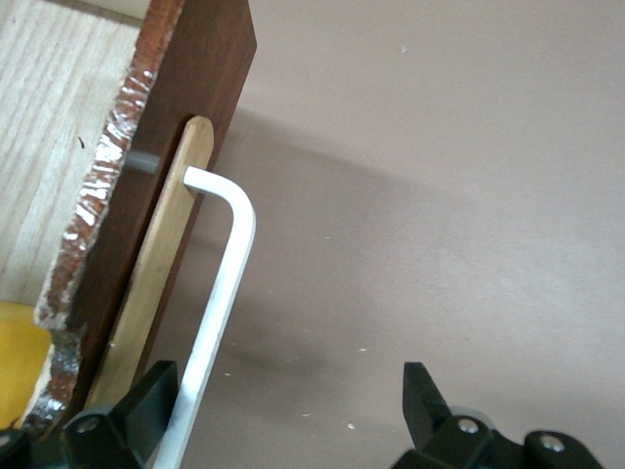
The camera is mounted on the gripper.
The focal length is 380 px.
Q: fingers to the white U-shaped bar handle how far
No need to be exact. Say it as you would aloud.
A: nine centimetres
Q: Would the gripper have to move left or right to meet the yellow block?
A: left
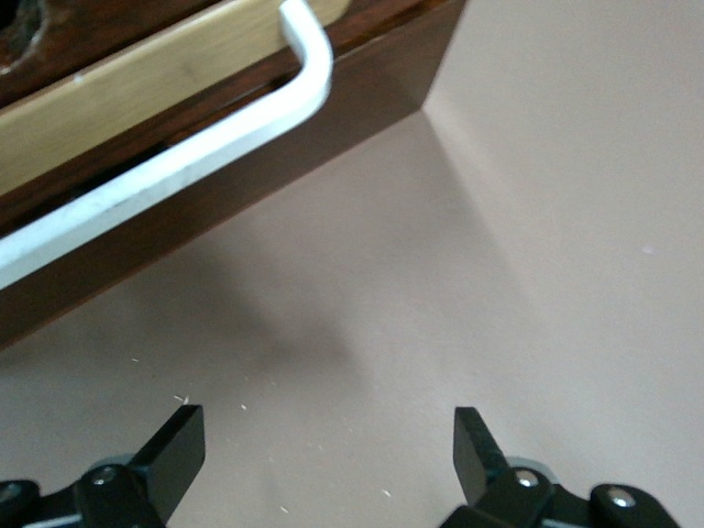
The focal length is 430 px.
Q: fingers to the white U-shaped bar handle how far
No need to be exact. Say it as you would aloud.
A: eleven centimetres
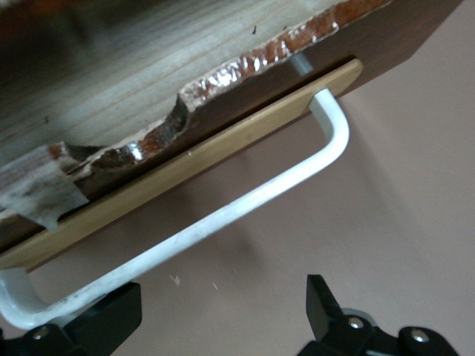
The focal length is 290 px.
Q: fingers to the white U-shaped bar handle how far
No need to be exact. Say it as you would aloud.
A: nine centimetres
